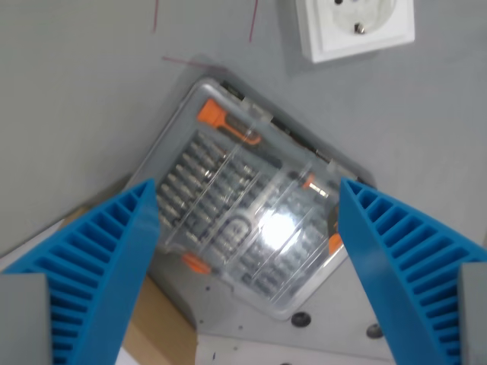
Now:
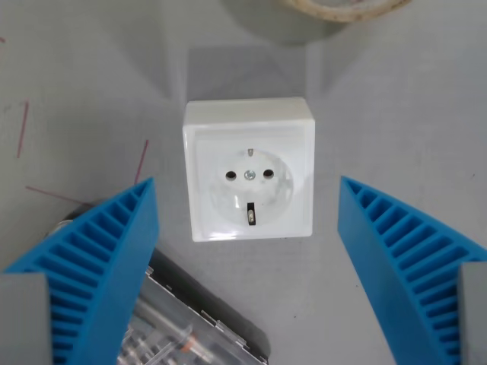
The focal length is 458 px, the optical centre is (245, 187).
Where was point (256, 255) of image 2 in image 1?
[357, 96]
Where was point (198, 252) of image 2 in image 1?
[307, 100]
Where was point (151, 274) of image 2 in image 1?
[271, 120]
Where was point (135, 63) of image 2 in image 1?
out of view
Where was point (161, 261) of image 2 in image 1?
[275, 113]
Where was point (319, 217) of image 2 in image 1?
[412, 49]
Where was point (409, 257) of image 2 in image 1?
on the gripper
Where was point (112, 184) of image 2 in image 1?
[230, 44]
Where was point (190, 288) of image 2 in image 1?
[302, 136]
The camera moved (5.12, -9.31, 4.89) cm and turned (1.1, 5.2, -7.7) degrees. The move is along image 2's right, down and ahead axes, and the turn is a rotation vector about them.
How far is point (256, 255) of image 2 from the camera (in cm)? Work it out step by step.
Match in image 1: (357, 96)
Lens distortion: small
Corrected for the turn = (357, 96) rotated by (-1.1, -5.2, 7.7) degrees = (324, 119)
Parallax in y = 119 − 255 = -136 px
Pixels from centre = 119 − 187 = -68 px
Depth = (focal length × move down − pixels from centre × move ahead) ÷ parallax = (458 × (-9.31) − (-68) × 4.89) ÷ (-136) = (-4263.98 − (-332.52)) ÷ (-136) = -3931.46 ÷ (-136) = 28.9 cm
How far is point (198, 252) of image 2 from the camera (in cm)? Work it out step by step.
Match in image 1: (307, 100)
Lens distortion: small
Corrected for the turn = (307, 100) rotated by (-1.1, -5.2, 7.7) degrees = (275, 116)
Parallax in y = 116 − 252 = -136 px
Pixels from centre = 116 − 187 = -71 px
Depth = (focal length × move down − pixels from centre × move ahead) ÷ parallax = (458 × (-9.31) − (-71) × 4.89) ÷ (-136) = (-4263.98 − (-347.19)) ÷ (-136) = -3916.79 ÷ (-136) = 28.8 cm
